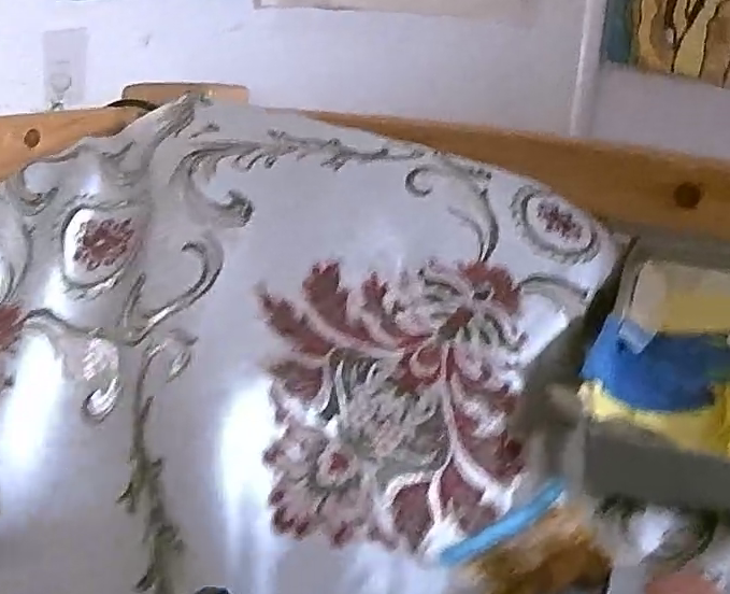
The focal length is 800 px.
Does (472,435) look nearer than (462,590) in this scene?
No

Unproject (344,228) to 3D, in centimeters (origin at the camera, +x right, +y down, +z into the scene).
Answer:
(-1.2, -3.8, 44.5)

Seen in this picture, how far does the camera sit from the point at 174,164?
452 mm

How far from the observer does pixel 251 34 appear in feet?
2.379

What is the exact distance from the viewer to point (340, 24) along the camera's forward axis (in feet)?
2.257

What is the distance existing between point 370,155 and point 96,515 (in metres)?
0.274

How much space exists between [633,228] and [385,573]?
34.3cm

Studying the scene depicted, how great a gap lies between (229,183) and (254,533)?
8.48 inches

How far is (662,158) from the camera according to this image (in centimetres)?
54.4

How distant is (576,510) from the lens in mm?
364

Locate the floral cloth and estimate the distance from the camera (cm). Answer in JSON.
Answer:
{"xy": [62, 355], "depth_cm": 36.8}

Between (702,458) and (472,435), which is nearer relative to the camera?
(702,458)

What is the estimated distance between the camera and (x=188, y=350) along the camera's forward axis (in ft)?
1.140

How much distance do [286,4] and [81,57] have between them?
0.855 ft

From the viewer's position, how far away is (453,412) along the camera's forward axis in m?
0.382

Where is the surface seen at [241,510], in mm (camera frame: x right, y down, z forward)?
(-51, 83, 309)

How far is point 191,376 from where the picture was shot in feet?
1.111

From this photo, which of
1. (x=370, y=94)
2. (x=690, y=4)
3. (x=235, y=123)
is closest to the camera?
(x=235, y=123)
